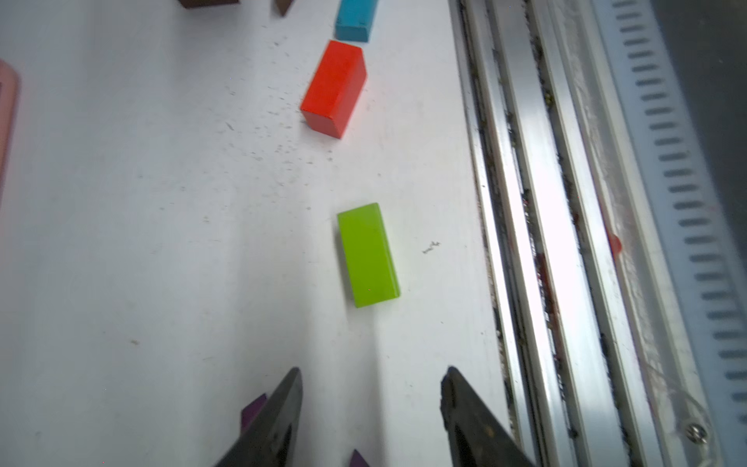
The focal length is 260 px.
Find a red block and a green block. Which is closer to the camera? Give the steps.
Red block: pixel (335, 86), depth ≈ 19.9 cm
Green block: pixel (372, 273), depth ≈ 17.2 cm
Compare the depths: 17.2 < 19.9
Closer to the camera: green block
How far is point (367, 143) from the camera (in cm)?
21.9
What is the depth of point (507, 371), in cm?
18.1
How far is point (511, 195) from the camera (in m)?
0.195
